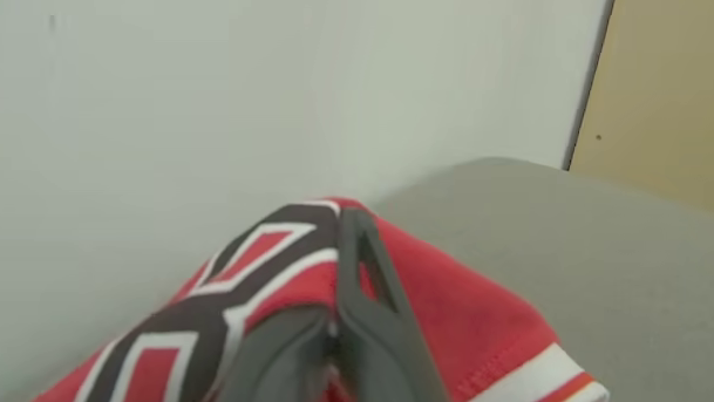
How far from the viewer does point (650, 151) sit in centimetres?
136.1

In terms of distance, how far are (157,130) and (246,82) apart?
0.102 m

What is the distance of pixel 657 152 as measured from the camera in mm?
1357

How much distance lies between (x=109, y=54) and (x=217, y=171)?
15.2cm

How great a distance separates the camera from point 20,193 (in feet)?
1.359

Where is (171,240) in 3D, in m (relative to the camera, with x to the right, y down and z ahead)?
(-0.165, 0.035, 0.503)

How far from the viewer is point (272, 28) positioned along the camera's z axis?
561mm

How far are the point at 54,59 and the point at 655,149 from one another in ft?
4.274

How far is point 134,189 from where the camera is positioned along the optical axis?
491mm

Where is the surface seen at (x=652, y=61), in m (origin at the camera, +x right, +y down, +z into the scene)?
(0.635, -0.302, 1.306)

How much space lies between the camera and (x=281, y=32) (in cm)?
56.9

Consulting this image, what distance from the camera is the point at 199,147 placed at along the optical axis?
53.1cm

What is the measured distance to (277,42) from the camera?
1.858 ft

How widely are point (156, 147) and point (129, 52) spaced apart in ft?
0.288

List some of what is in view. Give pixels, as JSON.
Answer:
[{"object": "jersey", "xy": [138, 387]}, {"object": "seat", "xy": [667, 281]}]
